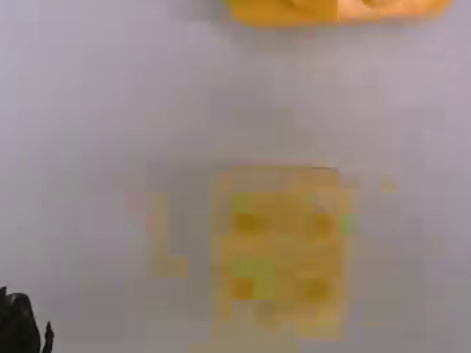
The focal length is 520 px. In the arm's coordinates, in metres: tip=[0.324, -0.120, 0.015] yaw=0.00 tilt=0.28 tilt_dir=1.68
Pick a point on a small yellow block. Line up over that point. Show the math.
Small yellow block: at (281, 256)
Going straight down, the gripper lands at: (292, 257)
Error right in the image ≈ -0.002 m
Error up in the image ≈ 0.000 m
Image right, in the arm's axes = (cos(yaw), sin(yaw)) = (cos(0.00), sin(0.00)) = (1.000, 0.000)
Image up, in the arm's axes = (-sin(yaw), cos(yaw)) = (0.000, 1.000)
Move = error right × image right + error up × image up = -0.002 × (1.000, 0.000) + 0.000 × (0.000, 1.000) = (-0.002, 0.000) m
New position = tip + move = (0.324, -0.120) + (-0.002, 0.000) = (0.322, -0.120) m
Length of the move = √((-0.002)² + 0.000²) = 0.002 m
Lined up before the move (within 0.02 m)? 0.002 < 0.02, so yes
